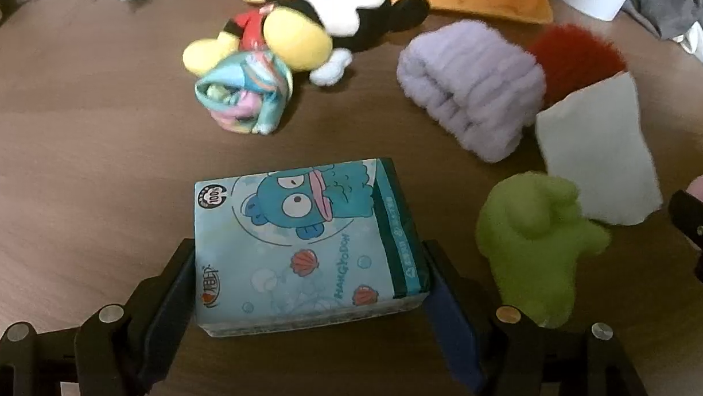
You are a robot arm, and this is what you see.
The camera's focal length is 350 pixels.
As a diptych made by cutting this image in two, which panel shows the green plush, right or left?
Right

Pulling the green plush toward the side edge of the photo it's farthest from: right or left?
Left

